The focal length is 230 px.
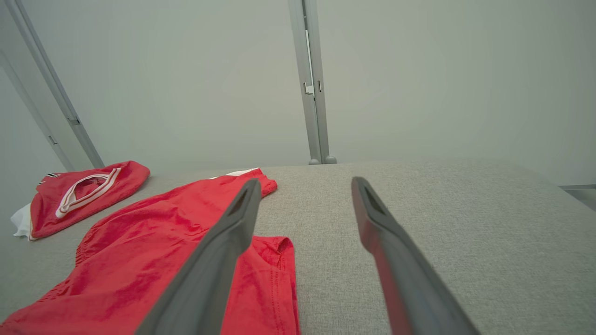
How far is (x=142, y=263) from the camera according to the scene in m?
0.27

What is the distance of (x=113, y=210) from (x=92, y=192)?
6.3 centimetres

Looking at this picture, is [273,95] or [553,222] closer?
[553,222]

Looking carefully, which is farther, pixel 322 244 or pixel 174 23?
pixel 174 23

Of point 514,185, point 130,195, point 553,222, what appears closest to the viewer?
point 553,222

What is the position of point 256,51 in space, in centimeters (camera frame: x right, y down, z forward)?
(-12.2, -33.6, 66.7)

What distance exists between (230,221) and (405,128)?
730 mm

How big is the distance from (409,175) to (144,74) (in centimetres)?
85.8

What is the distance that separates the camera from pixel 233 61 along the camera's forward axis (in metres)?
0.69

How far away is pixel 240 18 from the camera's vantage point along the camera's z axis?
635 mm

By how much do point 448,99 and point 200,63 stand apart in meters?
0.75

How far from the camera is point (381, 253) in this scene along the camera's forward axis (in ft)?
0.24

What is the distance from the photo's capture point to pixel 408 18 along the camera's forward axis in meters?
0.58

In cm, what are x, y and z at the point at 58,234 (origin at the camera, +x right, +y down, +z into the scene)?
(-41.8, 12.0, 37.8)

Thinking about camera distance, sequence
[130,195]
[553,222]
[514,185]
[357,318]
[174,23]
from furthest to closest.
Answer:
[174,23]
[130,195]
[514,185]
[553,222]
[357,318]

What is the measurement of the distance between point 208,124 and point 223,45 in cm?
26.2

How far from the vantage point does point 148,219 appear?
33.9 centimetres

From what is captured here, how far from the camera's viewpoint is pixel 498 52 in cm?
57.5

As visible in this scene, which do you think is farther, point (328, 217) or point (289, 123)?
point (289, 123)

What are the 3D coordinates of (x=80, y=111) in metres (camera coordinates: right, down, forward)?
(-0.854, -0.213, 0.862)

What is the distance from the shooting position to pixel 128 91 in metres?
0.79

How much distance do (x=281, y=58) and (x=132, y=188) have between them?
508mm

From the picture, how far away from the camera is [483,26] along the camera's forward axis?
55.7 cm
